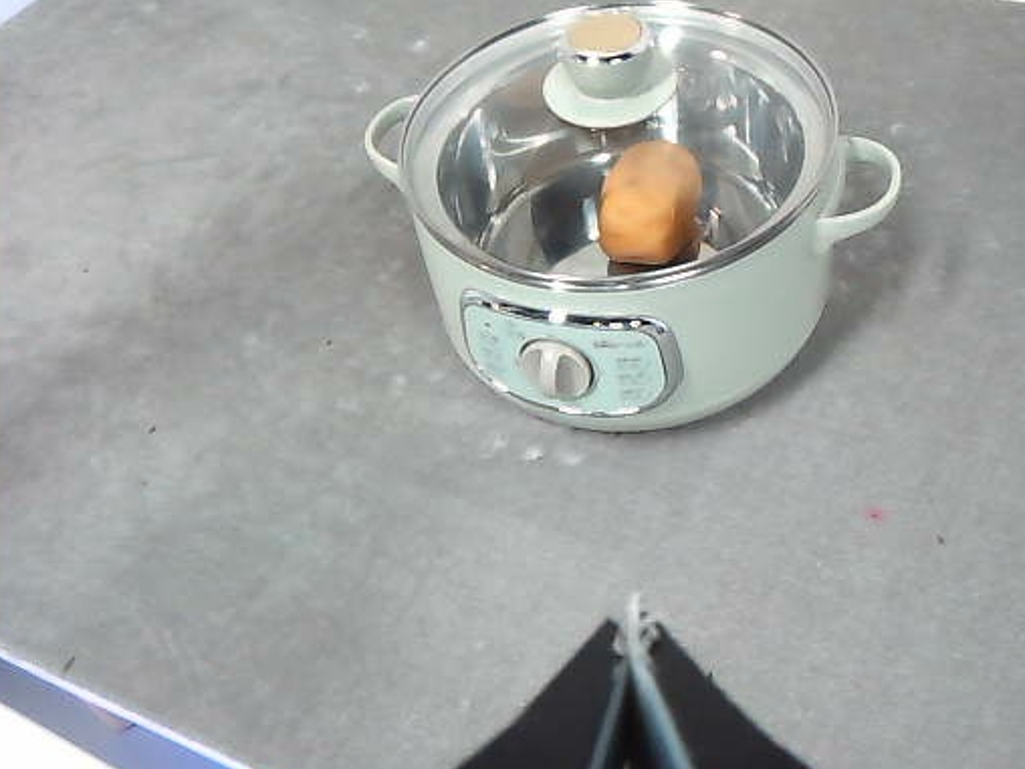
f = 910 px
The width across the knob located at [553, 364] works out to 1.5 in.
Of the lid and the knob located at [553, 364], nearest the camera position is the knob.
The direct distance between the knob located at [553, 364] and the orange-brown potato located at [652, 188] works out to 5.2 in.
